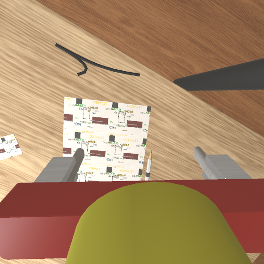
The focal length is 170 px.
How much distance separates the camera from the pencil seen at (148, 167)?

approx. 45.4 cm

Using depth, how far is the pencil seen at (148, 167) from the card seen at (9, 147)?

approx. 35.3 cm

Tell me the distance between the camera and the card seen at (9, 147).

approx. 42.8 cm

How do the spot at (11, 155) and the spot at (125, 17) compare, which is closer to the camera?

the spot at (11, 155)

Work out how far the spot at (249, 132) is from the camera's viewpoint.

approx. 46.2 cm

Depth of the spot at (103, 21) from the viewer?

approx. 114.5 cm

